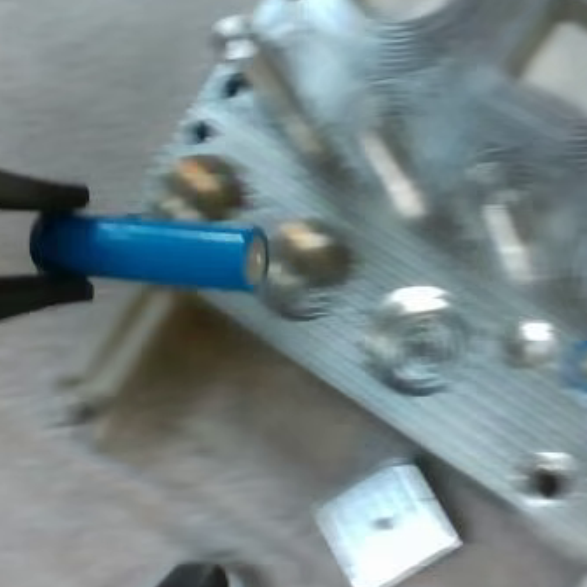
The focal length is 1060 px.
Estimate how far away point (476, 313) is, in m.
0.381
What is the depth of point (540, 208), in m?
0.383
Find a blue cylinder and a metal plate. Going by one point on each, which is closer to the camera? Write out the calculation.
Blue cylinder: at (187, 255), depth ≈ 28.5 cm
Metal plate: at (572, 276), depth ≈ 37.5 cm
Compare the depths: 28.5 < 37.5
Answer: blue cylinder
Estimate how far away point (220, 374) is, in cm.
46.1
